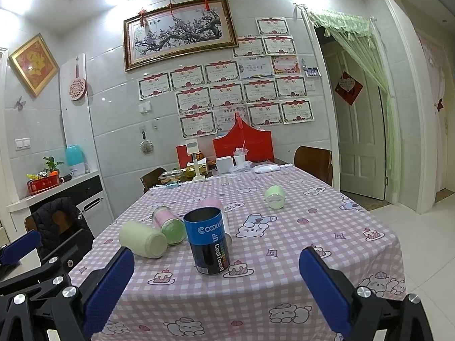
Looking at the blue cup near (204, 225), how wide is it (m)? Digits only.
0.060
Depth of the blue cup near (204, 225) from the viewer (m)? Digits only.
0.321
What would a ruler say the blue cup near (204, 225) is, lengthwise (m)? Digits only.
0.122
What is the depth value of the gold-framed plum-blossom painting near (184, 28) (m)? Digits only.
1.341
